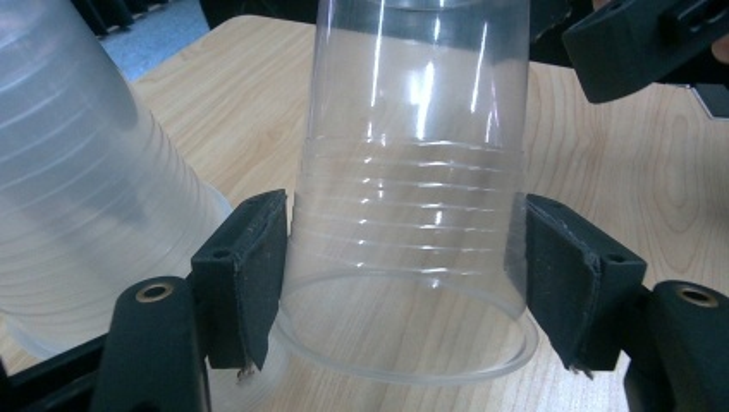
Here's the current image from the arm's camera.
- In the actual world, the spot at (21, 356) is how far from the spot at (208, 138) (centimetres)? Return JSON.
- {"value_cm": 18.5}
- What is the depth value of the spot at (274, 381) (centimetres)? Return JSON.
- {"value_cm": 17.6}
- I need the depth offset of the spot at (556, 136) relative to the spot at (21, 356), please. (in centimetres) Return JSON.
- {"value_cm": 8.5}
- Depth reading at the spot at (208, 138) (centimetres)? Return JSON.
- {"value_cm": 31.1}
